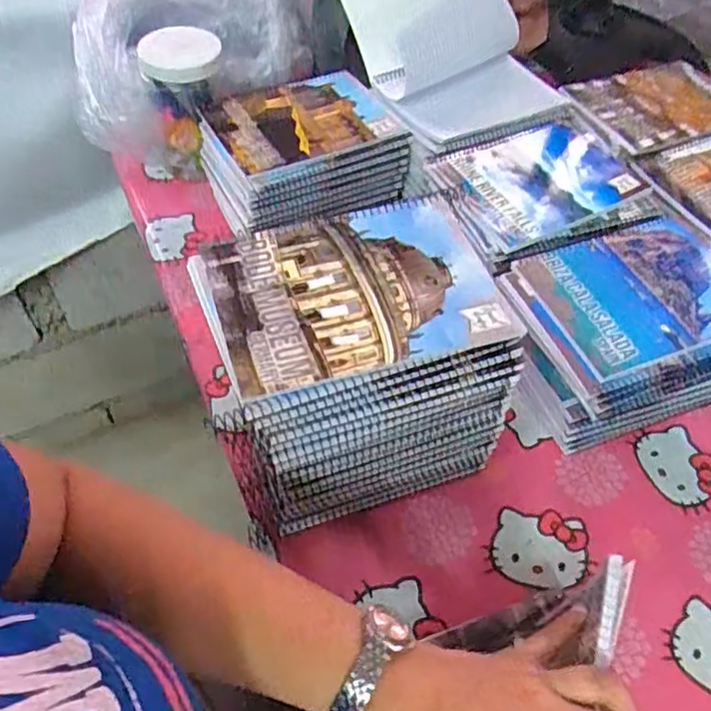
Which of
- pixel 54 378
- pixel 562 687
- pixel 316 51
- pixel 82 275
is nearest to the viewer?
pixel 562 687

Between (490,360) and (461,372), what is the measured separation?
0.080 feet

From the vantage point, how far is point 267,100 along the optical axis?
752 millimetres

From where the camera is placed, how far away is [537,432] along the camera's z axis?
62.1 centimetres

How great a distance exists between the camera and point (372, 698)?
323 millimetres

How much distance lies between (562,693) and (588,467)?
1.008ft

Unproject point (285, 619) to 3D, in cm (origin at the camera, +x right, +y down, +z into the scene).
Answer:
(-3.7, 13.9, 33.5)

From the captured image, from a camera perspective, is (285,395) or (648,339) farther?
(648,339)

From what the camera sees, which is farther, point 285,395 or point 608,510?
point 608,510

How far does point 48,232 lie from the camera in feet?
3.26

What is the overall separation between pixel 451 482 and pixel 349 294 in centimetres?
22.9

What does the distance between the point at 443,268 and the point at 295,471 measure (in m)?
0.19

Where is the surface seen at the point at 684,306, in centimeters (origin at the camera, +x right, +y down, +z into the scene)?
(30.0, -4.5, 57.9)

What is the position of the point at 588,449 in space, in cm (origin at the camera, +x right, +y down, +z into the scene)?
(22.5, 9.1, 61.5)

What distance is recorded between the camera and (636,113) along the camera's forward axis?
765 millimetres

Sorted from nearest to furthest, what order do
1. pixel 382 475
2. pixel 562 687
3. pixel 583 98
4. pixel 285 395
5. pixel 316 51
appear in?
pixel 562 687 < pixel 285 395 < pixel 382 475 < pixel 583 98 < pixel 316 51

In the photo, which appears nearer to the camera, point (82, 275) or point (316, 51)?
point (316, 51)

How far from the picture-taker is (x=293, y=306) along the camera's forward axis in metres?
0.44

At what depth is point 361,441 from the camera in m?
0.47

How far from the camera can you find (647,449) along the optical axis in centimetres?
61.6

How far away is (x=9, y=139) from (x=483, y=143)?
65.2cm

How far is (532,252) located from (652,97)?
13.15 inches

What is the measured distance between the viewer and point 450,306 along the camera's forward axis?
45.0cm
